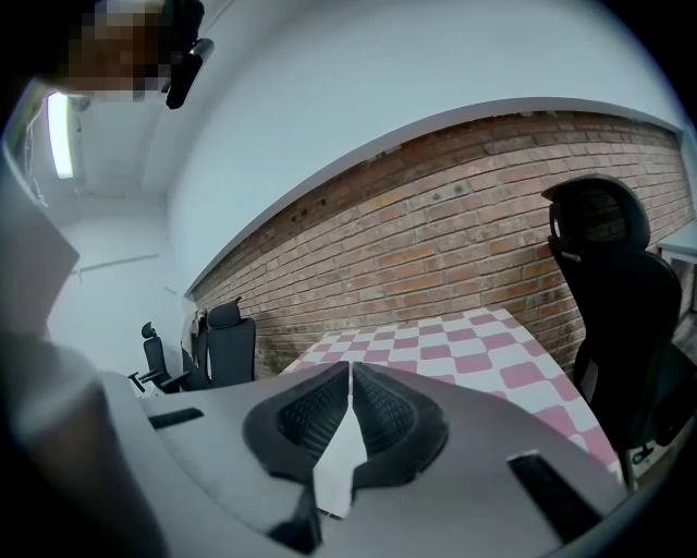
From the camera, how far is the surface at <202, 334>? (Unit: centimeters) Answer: 112.0 centimeters
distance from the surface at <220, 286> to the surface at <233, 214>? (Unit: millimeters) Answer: 857 millimeters
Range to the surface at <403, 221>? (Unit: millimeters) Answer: 588 millimeters
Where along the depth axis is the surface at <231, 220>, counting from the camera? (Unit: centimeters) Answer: 84.0 centimeters
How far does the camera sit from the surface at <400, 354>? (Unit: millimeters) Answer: 459 millimeters
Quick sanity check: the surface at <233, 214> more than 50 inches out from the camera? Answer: nope
